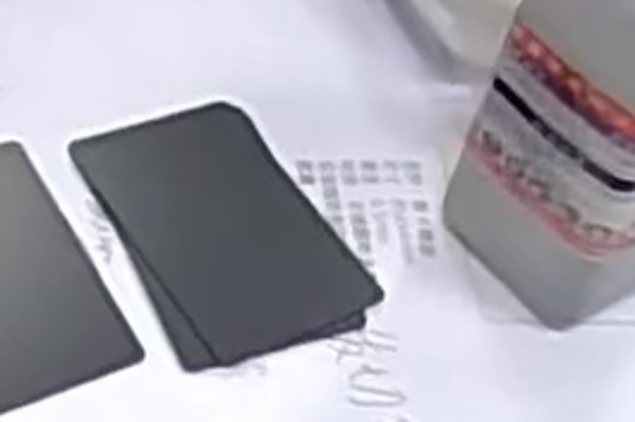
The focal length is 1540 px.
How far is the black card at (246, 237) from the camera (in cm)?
43.6
